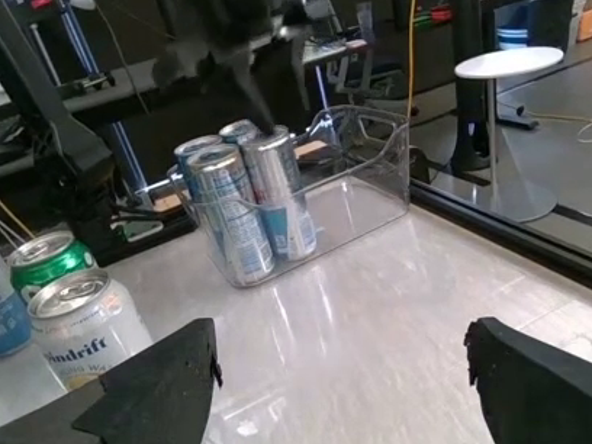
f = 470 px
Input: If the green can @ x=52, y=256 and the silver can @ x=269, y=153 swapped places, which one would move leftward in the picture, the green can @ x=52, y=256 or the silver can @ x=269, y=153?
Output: The silver can.
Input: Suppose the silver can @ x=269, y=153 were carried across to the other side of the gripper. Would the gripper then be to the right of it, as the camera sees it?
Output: No.
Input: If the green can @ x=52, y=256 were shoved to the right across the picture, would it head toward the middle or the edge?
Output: The middle.
